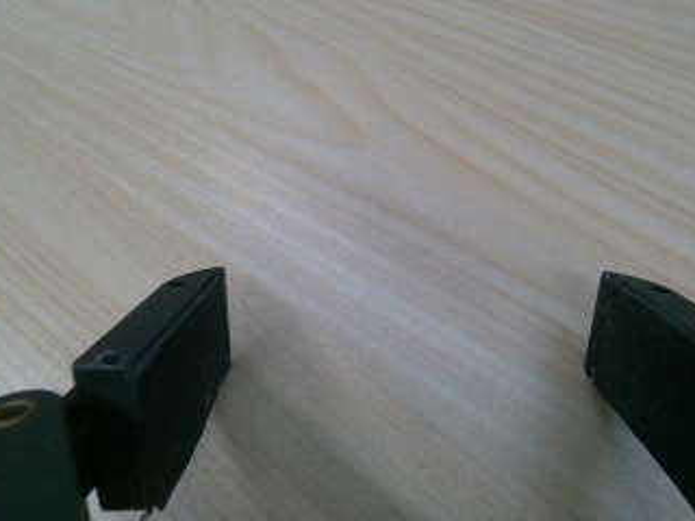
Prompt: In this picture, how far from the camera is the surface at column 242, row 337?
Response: 10.8 cm

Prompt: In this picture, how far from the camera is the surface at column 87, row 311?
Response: 11.2 cm

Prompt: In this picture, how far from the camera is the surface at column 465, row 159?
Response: 13.2 cm

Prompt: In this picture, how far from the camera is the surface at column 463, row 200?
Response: 12.5 cm

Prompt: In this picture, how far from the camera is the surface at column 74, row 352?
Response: 10.7 cm

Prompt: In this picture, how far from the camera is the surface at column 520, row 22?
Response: 16.0 cm

